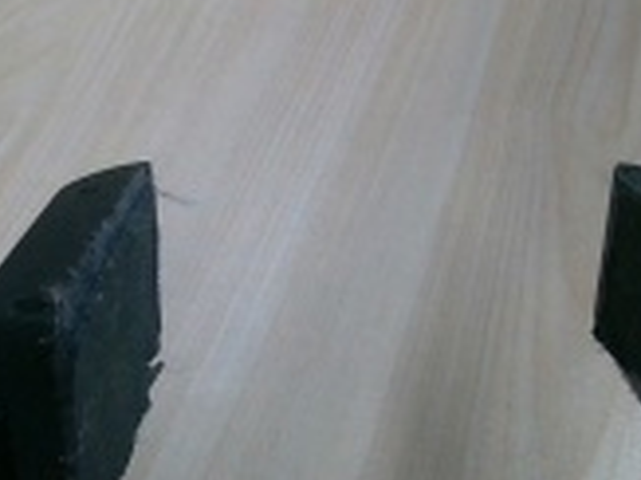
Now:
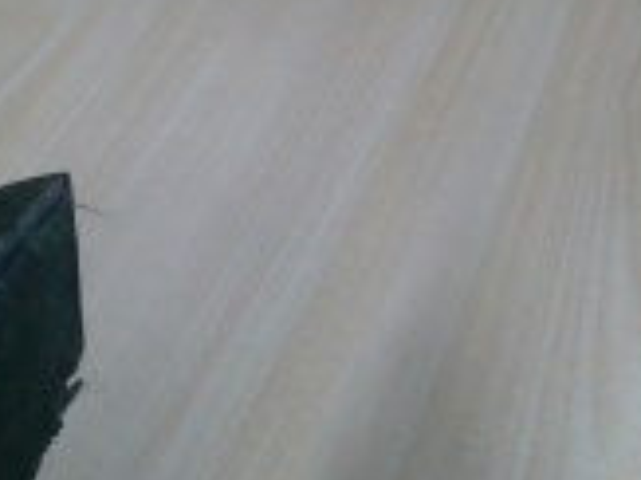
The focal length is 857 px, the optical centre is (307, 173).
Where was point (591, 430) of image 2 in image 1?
[534, 435]
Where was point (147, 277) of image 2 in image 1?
hidden
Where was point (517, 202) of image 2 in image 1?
[454, 226]
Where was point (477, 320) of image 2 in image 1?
[421, 344]
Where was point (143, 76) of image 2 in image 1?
[101, 154]
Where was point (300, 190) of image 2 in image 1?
[250, 242]
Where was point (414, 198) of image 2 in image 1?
[357, 236]
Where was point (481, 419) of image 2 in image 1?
[429, 436]
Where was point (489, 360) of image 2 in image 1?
[434, 380]
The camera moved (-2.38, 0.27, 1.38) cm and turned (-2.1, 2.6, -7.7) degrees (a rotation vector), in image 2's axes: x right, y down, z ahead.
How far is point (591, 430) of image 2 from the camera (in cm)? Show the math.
Match in image 1: (534, 435)
Lens distortion: small
Without the rotation = (534, 435) rotated by (2.1, -2.6, 7.7) degrees = (457, 423)
Disparity in x = 457 - 591 = -134 px
Pixels from centre = 457 - 307 = 150 px
Depth = (focal length · move right - pixels from centre · move ahead) / disparity = (857 · (-2.38) - 150 · 1.38) / (-134) = (-2039.66 - 207) / (-134) = -2246.66 / (-134) = 16.8 cm
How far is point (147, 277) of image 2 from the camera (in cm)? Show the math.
Match in image 1: hidden, so can't triangulate
Estimated depth ≈ 18.1 cm
